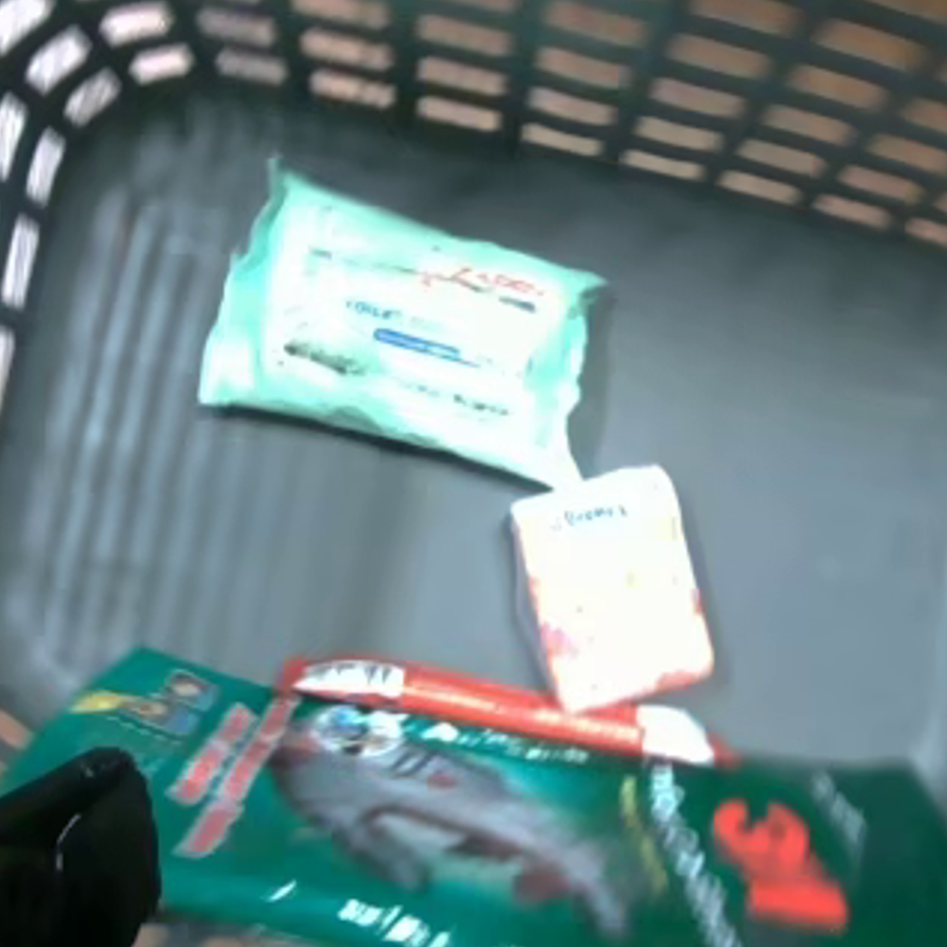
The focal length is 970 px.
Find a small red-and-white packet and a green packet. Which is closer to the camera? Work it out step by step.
Small red-and-white packet: pixel (601, 530), depth ≈ 32.9 cm
Green packet: pixel (503, 858), depth ≈ 25.3 cm
Compare the depths: 25.3 < 32.9
Answer: green packet
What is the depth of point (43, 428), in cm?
32.0
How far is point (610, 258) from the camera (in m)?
0.356
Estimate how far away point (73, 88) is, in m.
0.298
